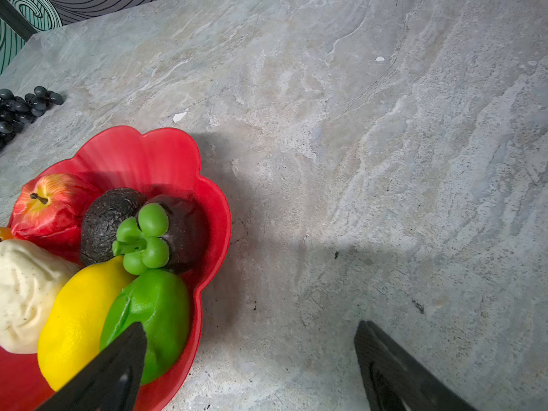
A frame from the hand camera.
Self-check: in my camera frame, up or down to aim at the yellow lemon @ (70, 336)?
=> Needs to go down.
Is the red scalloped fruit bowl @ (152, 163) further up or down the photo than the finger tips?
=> The red scalloped fruit bowl @ (152, 163) is further up in the photo.
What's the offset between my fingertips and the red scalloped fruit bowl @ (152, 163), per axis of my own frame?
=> I'd say 9.8 cm left, 1.3 cm up and 17.1 cm forward.
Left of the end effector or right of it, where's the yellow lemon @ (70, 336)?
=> Left, I think.
